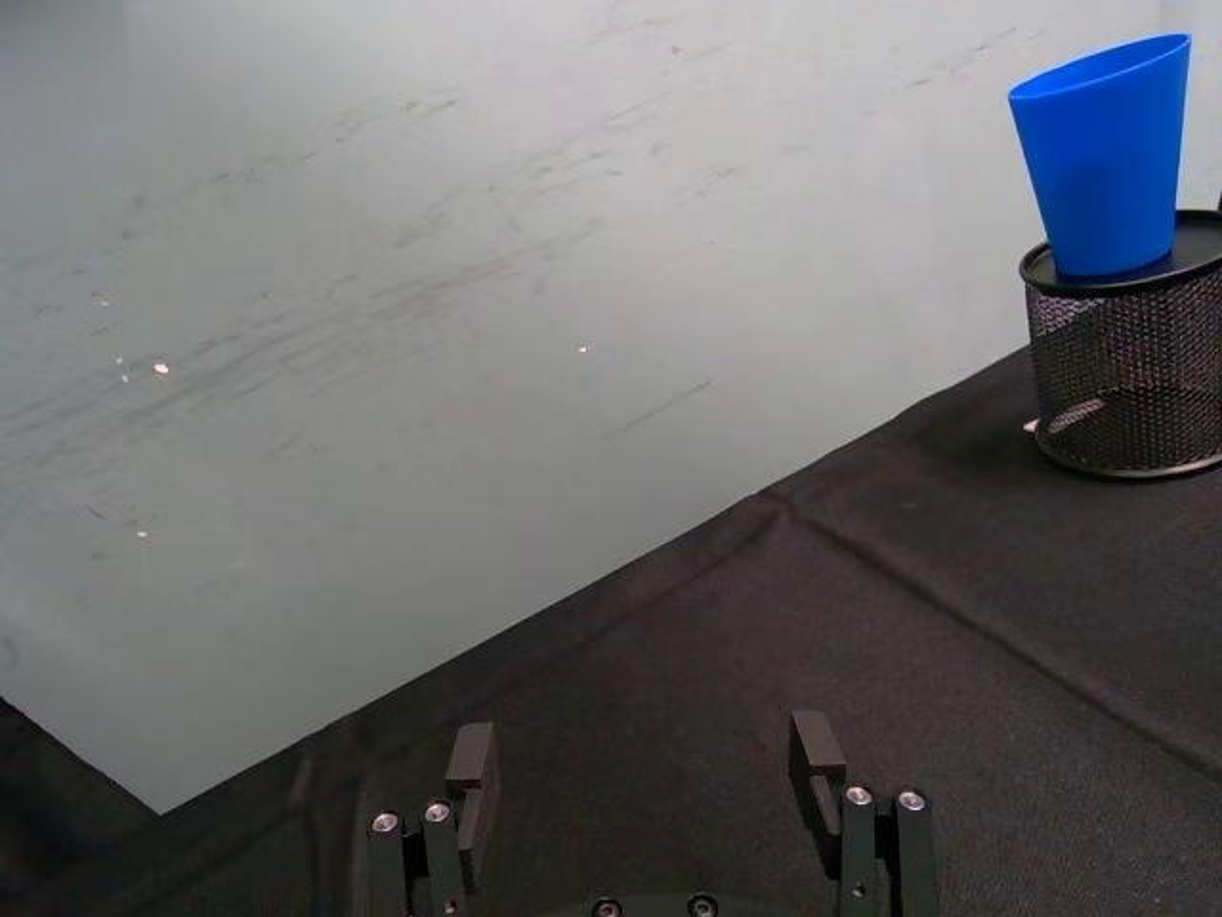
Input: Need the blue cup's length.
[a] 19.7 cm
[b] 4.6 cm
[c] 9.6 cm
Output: [c]
